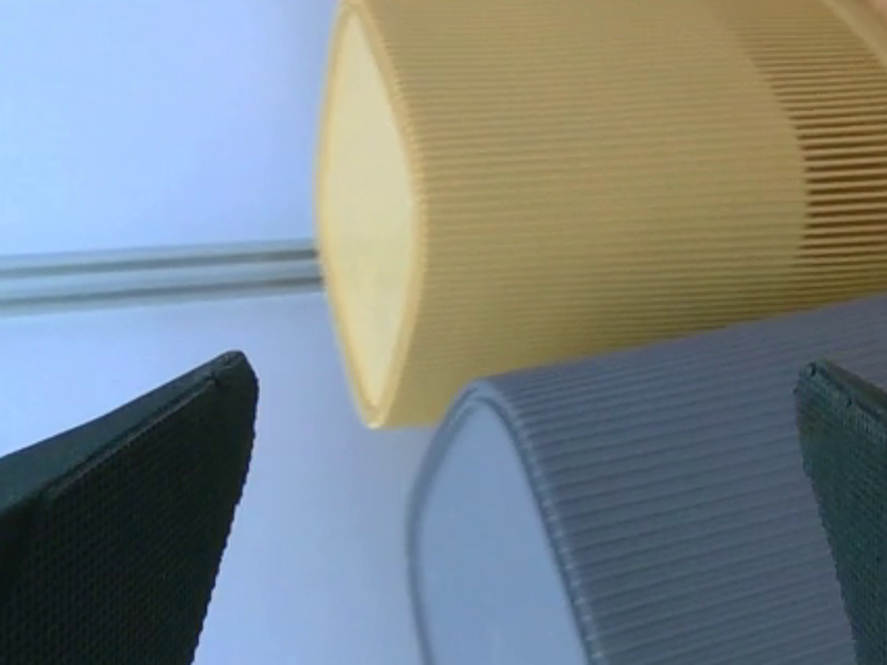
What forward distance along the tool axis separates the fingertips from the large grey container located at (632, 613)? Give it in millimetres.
~8 millimeters
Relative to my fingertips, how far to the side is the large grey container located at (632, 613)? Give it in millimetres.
right by 32 millimeters
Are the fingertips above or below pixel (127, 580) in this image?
above
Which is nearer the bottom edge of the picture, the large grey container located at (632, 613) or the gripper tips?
the large grey container located at (632, 613)
